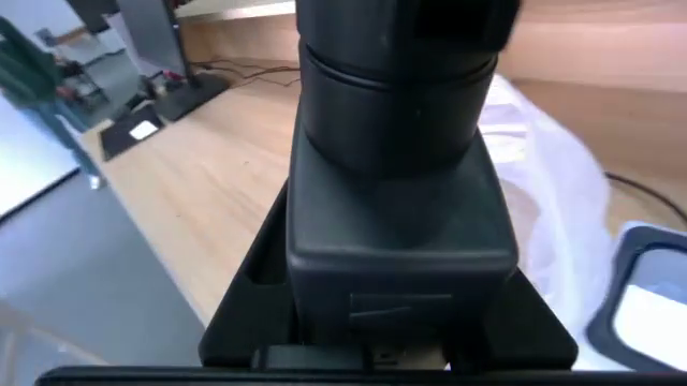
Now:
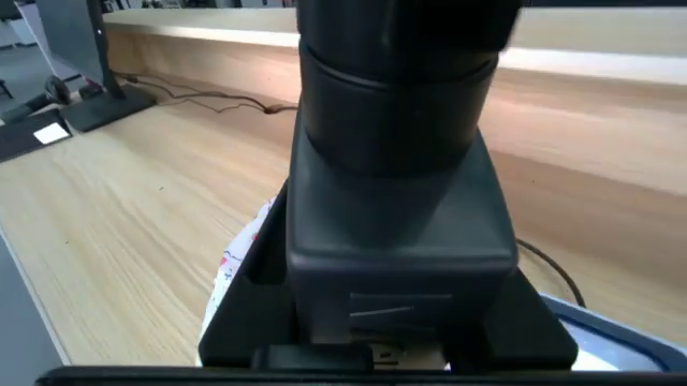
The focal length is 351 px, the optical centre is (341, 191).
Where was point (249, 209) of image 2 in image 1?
hidden
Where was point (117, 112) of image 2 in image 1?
[197, 99]
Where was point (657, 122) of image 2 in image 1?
out of view
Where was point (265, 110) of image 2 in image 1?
hidden
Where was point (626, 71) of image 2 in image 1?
out of view
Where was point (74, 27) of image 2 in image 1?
[154, 26]
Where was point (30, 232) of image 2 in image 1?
[148, 209]
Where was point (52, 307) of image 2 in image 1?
[175, 267]
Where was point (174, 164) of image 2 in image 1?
[253, 139]
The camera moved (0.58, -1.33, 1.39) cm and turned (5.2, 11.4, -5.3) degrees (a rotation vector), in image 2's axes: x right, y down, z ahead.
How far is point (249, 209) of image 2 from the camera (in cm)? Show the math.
Same point in image 1: hidden, so can't triangulate
Estimated depth: about 47.2 cm
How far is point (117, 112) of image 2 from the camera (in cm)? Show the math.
Same point in image 1: (197, 99)
Lens distortion: small
Corrected for the turn = (197, 99) rotated by (-5.2, -11.4, 5.3) degrees = (120, 107)
Shift in y = 107 - 112 = -5 px, too small to triangulate
Estimated depth: about 80.7 cm
